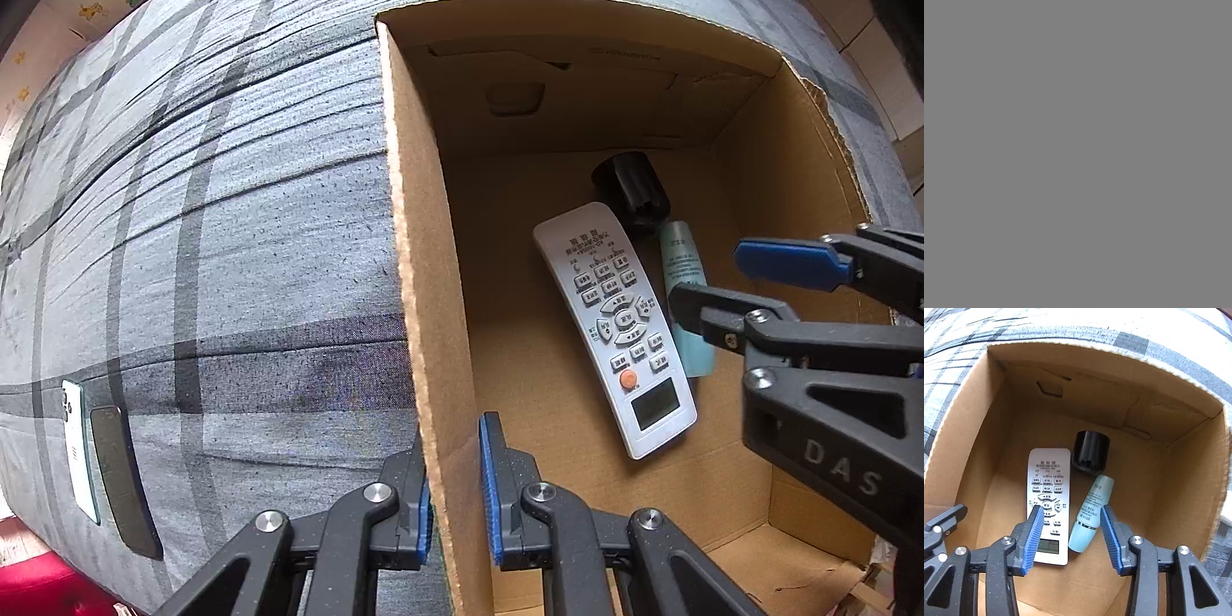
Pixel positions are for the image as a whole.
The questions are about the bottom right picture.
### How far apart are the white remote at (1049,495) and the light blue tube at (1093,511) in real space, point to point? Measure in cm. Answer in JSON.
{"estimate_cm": 4.8}

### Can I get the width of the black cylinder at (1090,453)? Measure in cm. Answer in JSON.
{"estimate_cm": 3.7}

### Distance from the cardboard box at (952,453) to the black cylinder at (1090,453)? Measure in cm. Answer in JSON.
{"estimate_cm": 13.3}

